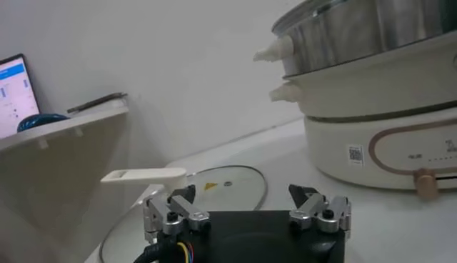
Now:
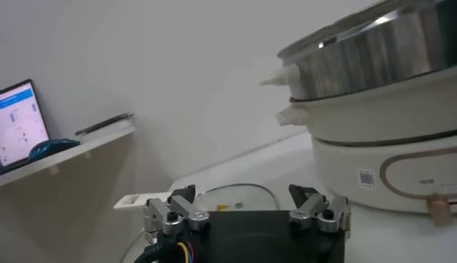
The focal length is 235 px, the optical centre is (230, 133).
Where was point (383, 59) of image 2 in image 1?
[378, 26]
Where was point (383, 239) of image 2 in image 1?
[368, 215]
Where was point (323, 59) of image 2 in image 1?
[317, 28]
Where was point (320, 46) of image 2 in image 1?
[314, 14]
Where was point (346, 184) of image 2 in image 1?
[336, 162]
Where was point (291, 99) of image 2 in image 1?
[284, 76]
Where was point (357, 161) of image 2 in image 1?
[347, 136]
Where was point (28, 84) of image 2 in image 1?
[20, 59]
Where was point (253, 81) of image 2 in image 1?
[250, 65]
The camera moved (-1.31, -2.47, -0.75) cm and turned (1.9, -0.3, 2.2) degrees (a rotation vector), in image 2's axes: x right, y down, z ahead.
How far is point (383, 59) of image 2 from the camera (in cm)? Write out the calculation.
In image 1: (378, 26)
Lens distortion: small
Without the rotation = (378, 26) rotated by (-1.9, 0.3, -2.2) degrees = (373, 29)
Shift in y = 29 − 59 = -30 px
Pixels from centre = 29 − 133 = -104 px
Depth = (focal length × move down − pixels from centre × move ahead) ÷ shift = (235 × (-2.47) − (-104) × (-0.75)) ÷ (-30) = (-580.45 − 78) ÷ (-30) = -658.45 ÷ (-30) = 21.9 cm
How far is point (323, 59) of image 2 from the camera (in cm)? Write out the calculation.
In image 1: (317, 28)
Lens distortion: small
Without the rotation = (317, 28) rotated by (-1.9, 0.3, -2.2) degrees = (313, 34)
Shift in y = 34 − 59 = -25 px
Pixels from centre = 34 − 133 = -99 px
Depth = (focal length × move down − pixels from centre × move ahead) ÷ shift = (235 × (-2.47) − (-99) × (-0.75)) ÷ (-25) = (-580.45 − 74.25) ÷ (-25) = -654.7 ÷ (-25) = 26.2 cm
